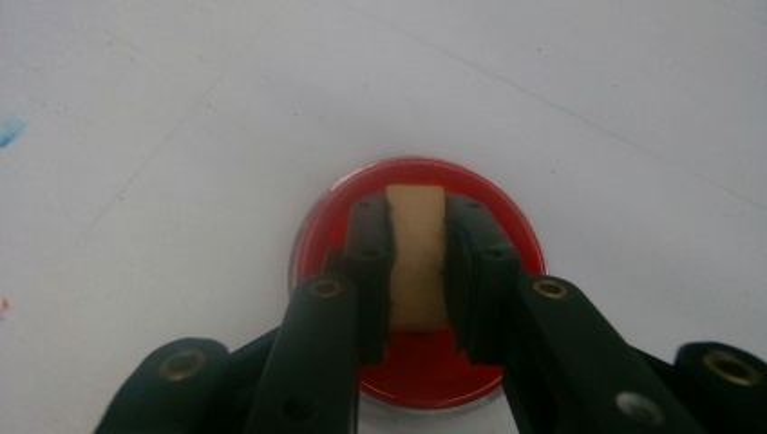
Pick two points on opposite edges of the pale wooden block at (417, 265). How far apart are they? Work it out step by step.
Real size ≈ 3.5 cm
Endpoints: (415, 186), (419, 331)
Apparent size = √((419 − 415)² + (331 − 186)²) = 145 px
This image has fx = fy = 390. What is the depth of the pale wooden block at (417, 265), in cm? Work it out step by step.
Depth = focal length × real size ÷ apparent size = 390 × 3.5 ÷ 145 = 9.4 cm
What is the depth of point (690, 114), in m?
0.168
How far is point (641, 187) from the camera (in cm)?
15.4
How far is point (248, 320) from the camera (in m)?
0.124
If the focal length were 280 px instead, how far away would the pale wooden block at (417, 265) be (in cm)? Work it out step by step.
Depth = focal length × real size ÷ apparent size = 280 × 3.5 ÷ 145 = 6.8 cm
